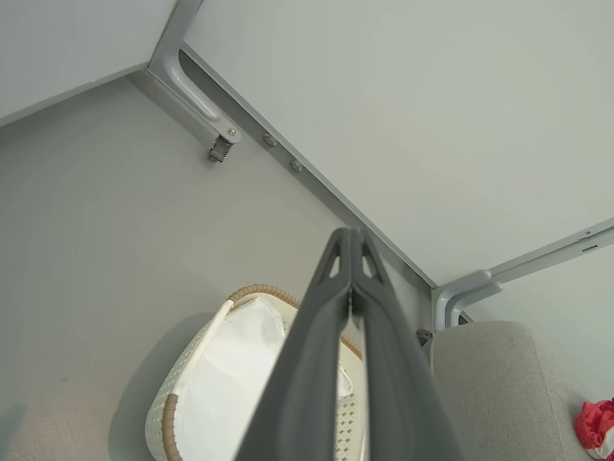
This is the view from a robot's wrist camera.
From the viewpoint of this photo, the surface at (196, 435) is 0.383 meters away.
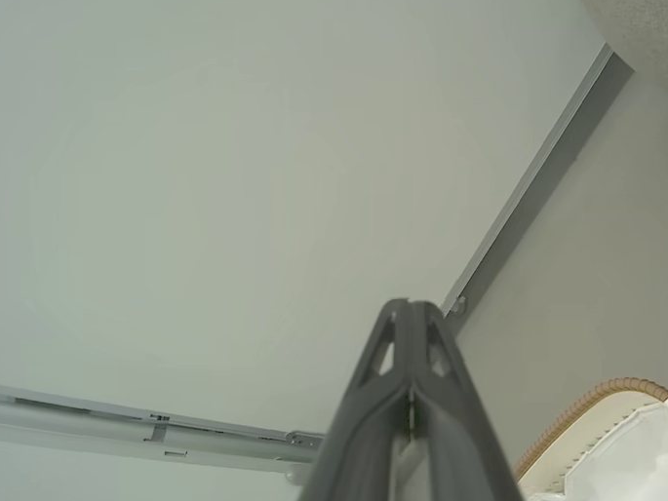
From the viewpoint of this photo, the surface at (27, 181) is 0.698 meters away.
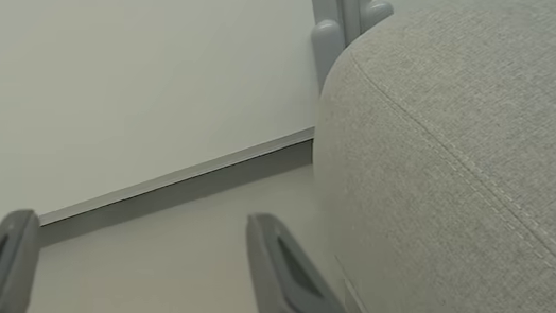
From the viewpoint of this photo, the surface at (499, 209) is 0.309 meters away.
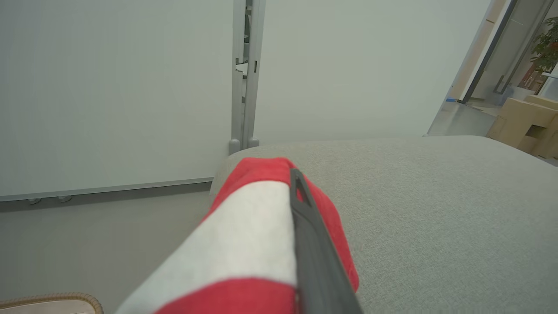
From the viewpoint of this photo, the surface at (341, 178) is 0.401 meters away.
